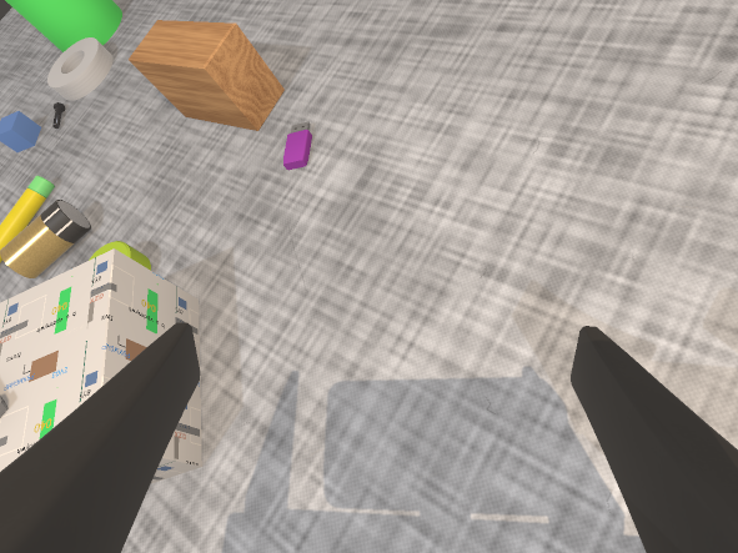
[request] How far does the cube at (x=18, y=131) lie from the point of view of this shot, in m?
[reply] 0.54 m
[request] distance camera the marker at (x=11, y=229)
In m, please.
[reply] 0.48 m
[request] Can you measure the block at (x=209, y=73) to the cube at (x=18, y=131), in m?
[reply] 0.30 m
